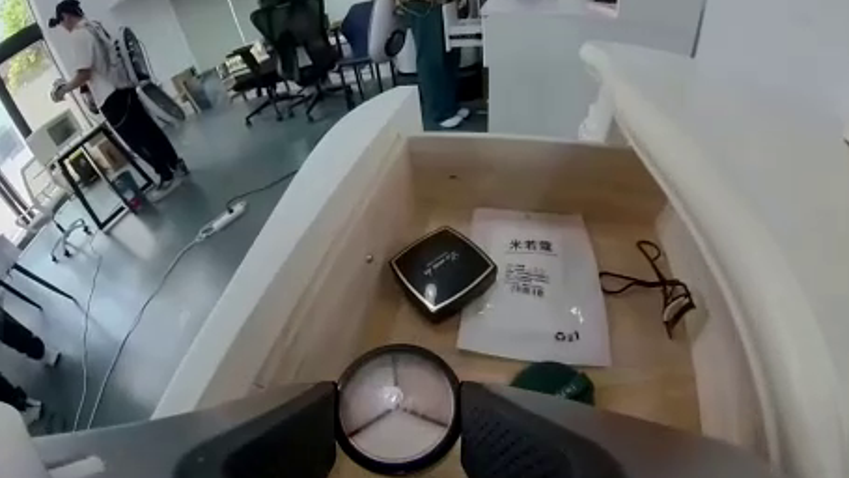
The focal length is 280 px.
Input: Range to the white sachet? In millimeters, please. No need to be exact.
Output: 210
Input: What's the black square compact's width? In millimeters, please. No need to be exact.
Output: 73
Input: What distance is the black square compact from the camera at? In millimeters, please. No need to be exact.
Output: 220
